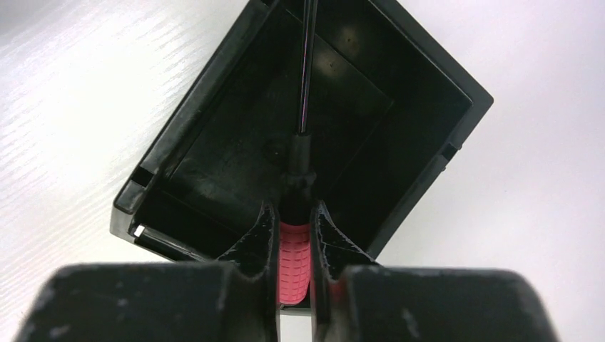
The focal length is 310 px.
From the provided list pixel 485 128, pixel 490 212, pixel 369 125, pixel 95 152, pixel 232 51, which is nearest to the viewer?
pixel 232 51

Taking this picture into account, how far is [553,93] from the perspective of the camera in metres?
0.254

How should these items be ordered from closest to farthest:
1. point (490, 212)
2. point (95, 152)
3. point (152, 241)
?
1. point (152, 241)
2. point (95, 152)
3. point (490, 212)

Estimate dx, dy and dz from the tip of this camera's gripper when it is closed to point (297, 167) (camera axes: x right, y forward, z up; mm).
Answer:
(0, -26, 19)

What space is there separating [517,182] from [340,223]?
0.182 meters

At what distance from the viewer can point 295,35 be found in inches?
7.87

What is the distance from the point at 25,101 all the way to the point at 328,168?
189 millimetres

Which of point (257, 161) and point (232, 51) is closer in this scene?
point (232, 51)

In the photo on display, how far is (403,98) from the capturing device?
0.665 ft

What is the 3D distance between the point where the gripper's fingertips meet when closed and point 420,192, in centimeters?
6.3

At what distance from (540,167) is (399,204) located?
199 millimetres

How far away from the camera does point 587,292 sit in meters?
0.323

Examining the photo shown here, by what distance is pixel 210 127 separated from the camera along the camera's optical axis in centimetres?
20.2

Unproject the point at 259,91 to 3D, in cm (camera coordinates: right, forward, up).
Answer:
(-2.7, 20.3, 5.3)

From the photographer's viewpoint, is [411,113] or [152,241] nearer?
[152,241]

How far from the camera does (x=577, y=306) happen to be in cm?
32.5

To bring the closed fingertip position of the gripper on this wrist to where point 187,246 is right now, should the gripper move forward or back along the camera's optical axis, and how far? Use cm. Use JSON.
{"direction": "forward", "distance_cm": 2.6}

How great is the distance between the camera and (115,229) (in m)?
0.156

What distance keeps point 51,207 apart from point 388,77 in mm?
228

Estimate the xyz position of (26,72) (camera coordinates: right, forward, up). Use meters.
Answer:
(-0.155, 0.173, 0.056)

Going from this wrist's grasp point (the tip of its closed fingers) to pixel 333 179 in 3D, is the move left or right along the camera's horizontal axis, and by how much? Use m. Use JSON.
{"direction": "right", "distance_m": 0.026}

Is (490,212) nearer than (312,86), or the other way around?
(312,86)

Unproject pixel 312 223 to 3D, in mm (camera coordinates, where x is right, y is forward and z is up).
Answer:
(4, 112, -19)

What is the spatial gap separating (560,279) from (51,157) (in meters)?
0.448

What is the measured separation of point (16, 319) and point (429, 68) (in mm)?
297

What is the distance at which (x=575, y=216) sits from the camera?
29.3 centimetres

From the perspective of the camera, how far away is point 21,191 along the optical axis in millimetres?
186
